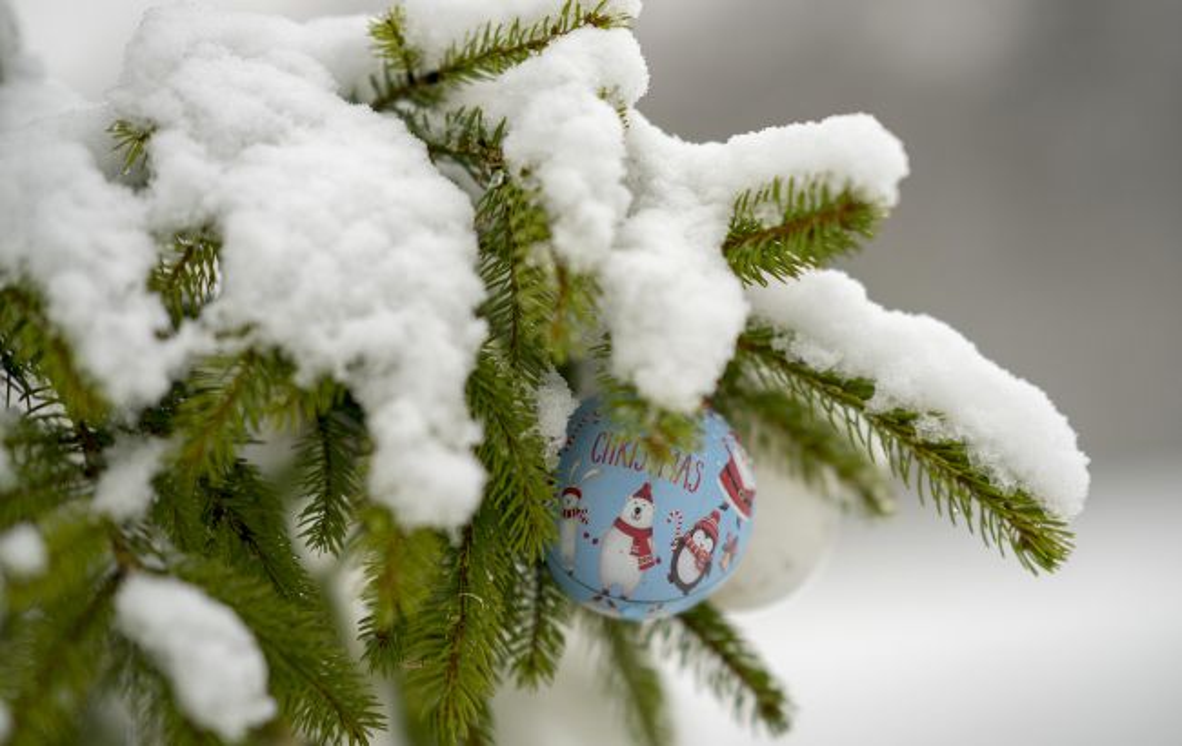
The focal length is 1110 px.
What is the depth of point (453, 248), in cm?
34.6
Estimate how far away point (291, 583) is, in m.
0.375
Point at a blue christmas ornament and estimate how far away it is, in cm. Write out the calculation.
Pixel: (648, 517)
Edge pixels: (550, 550), (753, 483)
Span in pixels = √((753 − 550)² + (550 − 483)²) = 214 px
Real span ≈ 7.5 cm
Distance = focal length × real span / span in pixels = 1110 × 7.5 / 214 = 38.9 cm
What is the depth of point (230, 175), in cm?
34.1
